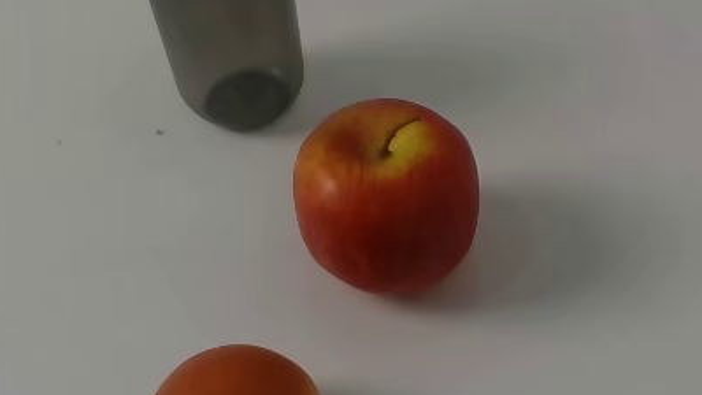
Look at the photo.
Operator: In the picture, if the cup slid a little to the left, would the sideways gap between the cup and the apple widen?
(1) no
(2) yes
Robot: 2
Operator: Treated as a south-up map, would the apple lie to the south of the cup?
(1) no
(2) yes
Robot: 1
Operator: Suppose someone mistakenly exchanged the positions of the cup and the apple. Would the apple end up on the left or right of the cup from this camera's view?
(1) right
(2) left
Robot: 2
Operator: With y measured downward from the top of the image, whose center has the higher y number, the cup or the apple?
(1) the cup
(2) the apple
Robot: 2
